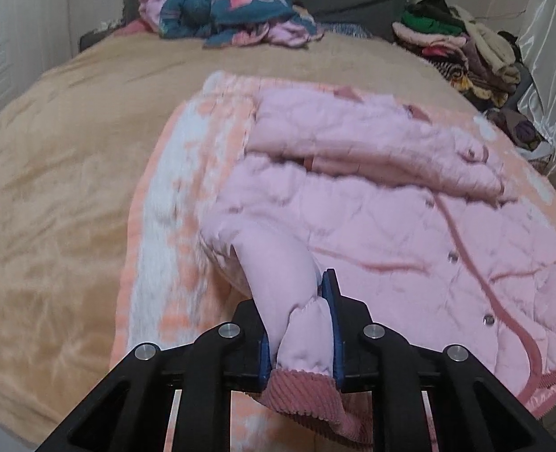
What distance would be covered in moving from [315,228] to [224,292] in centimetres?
11.7

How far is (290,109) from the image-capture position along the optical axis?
1.297 feet

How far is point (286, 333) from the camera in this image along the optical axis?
0.083 meters

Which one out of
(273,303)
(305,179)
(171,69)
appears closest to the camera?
(273,303)

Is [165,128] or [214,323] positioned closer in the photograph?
[214,323]

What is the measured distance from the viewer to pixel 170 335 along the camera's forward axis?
0.728ft

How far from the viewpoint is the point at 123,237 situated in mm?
292

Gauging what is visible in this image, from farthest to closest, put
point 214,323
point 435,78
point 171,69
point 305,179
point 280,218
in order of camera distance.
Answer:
point 435,78
point 171,69
point 305,179
point 280,218
point 214,323

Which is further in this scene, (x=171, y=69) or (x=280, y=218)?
(x=171, y=69)

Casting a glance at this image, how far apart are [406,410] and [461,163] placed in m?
0.446

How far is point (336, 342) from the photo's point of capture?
0.256ft

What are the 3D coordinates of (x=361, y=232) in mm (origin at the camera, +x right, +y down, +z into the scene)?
(92, 8, 294)

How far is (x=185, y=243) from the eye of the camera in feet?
0.903

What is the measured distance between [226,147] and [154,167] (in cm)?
12.1

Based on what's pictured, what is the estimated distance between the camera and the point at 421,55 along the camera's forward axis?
1.357 metres

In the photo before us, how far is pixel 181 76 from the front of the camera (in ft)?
2.179

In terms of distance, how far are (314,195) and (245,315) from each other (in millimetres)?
254

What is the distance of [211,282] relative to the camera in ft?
0.841

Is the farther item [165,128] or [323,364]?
[165,128]

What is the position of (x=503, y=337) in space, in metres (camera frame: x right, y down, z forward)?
(0.245, 0.129, 0.208)

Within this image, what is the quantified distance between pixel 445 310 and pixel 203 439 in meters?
0.265

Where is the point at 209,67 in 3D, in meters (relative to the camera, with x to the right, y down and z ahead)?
(-0.219, -0.483, 0.726)

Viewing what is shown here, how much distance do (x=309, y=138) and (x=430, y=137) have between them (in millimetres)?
217
